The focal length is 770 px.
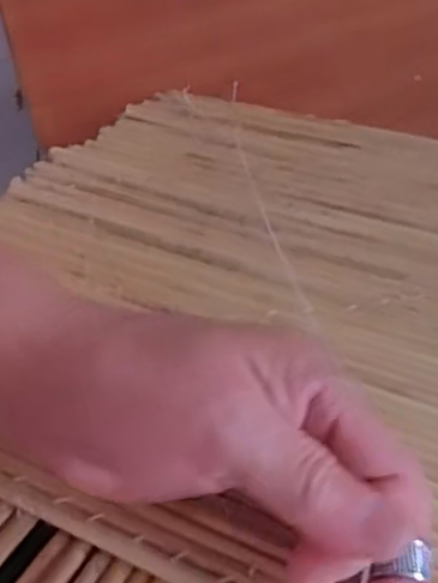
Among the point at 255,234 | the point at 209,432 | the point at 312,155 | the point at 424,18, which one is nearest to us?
the point at 209,432

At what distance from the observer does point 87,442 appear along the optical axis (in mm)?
227

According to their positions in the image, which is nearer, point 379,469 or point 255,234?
point 379,469

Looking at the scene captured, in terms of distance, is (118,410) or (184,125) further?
(184,125)

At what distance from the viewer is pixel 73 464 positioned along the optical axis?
9.50 inches

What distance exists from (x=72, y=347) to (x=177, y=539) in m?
0.08

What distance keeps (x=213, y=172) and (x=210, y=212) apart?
6.6 cm

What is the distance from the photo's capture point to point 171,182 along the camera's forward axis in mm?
510

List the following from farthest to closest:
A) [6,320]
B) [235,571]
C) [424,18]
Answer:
[424,18]
[235,571]
[6,320]

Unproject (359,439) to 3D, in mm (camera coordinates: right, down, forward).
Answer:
(38, 40, 218)

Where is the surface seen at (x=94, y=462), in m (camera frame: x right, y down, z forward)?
(-0.037, 0.049, 0.233)

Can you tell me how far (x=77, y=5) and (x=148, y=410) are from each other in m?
0.68

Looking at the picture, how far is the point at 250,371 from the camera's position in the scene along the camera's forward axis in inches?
8.50

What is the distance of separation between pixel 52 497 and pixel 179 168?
11.82 inches

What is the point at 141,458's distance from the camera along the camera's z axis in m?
0.21

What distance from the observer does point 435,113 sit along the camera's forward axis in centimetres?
68.7

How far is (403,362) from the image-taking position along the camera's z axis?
1.205ft

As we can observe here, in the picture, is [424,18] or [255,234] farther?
[424,18]

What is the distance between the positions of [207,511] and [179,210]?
0.789 feet

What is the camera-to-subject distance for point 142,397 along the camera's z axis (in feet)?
0.70

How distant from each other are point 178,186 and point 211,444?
12.78 inches

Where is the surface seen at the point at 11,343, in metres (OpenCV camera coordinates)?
(-0.062, 0.015, 0.233)

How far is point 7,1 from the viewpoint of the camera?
78.5cm
